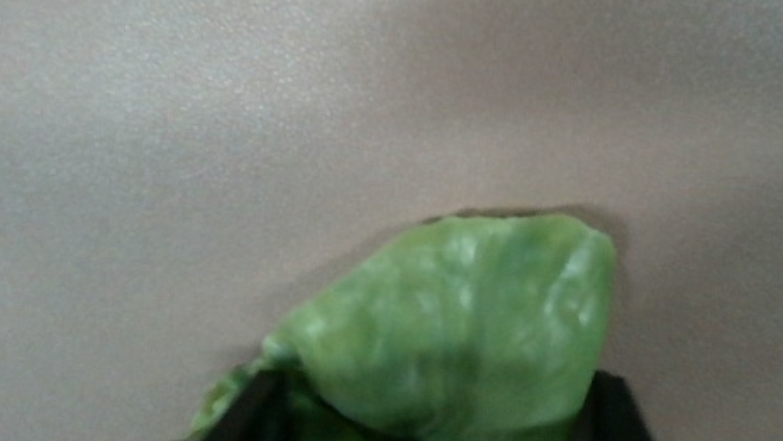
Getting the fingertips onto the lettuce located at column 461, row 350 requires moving 0.6 centimetres right, 2.9 centimetres up and 3.0 centimetres back.
